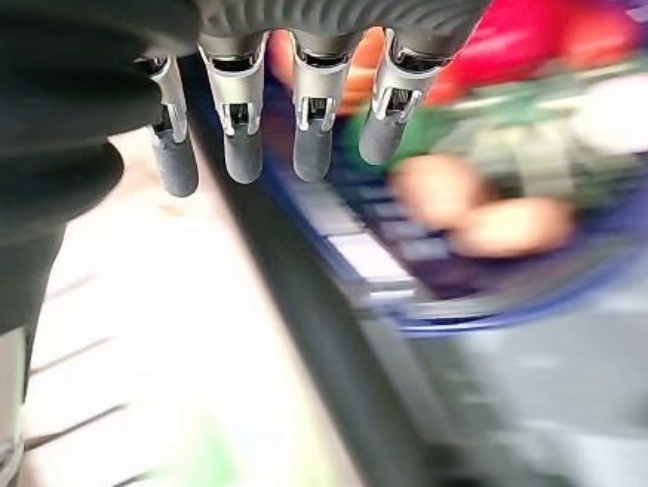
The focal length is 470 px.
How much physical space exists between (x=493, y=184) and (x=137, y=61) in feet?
1.615

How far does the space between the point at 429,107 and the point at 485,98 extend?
0.053 metres

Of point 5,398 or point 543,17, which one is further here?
point 543,17

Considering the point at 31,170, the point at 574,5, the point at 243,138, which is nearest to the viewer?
the point at 31,170

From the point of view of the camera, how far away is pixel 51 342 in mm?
540

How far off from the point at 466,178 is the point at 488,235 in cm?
6.5

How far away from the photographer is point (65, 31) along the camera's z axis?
0.049m

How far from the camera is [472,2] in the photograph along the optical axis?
9.4cm

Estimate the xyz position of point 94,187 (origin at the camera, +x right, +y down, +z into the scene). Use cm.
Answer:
(-3.1, -0.8, 6.2)

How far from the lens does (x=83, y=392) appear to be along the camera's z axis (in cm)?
52.2

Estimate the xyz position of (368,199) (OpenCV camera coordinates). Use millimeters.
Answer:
(46, -47, 528)

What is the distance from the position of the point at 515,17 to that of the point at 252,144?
15.85 inches

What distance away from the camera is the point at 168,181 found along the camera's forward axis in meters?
0.159

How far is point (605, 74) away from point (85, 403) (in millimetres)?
625

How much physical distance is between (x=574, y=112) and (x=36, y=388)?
2.123 ft

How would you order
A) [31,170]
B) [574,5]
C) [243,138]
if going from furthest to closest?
[574,5] → [243,138] → [31,170]

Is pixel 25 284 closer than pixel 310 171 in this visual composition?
Yes

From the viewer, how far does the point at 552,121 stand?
0.487m

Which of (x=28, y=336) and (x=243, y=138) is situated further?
(x=243, y=138)

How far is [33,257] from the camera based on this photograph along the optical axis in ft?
0.193

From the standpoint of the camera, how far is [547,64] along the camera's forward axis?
0.478 meters

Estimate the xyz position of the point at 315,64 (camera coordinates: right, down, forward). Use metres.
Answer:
(-0.003, -0.050, 0.138)

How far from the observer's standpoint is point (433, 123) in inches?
20.72
